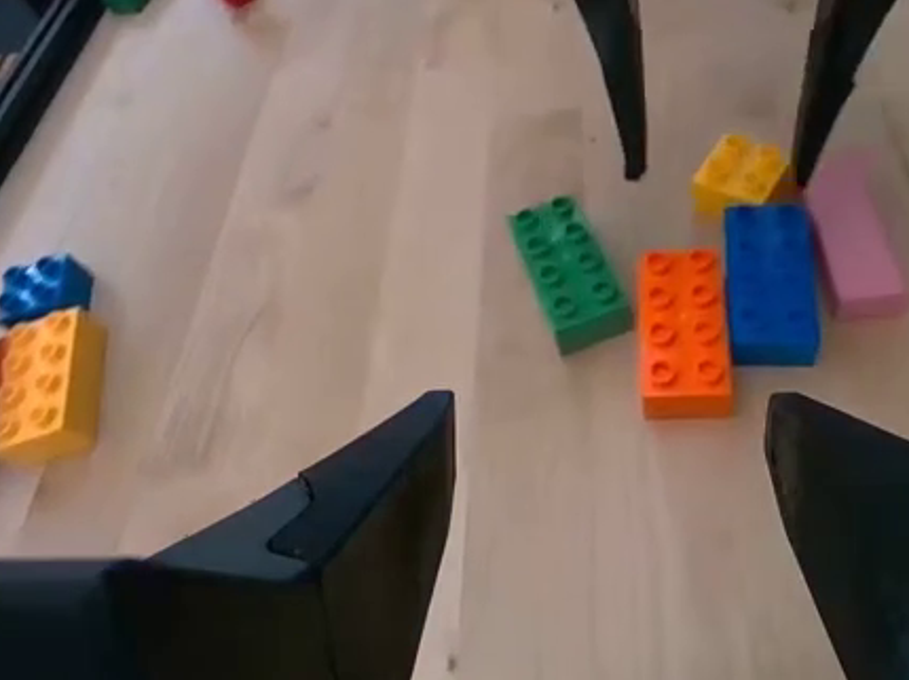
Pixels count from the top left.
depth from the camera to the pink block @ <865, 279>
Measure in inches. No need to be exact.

I'd estimate 10 in.

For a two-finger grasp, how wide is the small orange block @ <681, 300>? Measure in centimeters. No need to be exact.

Approximately 3 cm.

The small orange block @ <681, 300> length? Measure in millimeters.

65 mm or so.

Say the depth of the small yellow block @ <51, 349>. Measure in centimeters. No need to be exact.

That's 30 cm.

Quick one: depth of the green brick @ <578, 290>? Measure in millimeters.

271 mm from the camera.

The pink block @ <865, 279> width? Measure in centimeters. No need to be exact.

Best guess: 3 cm.

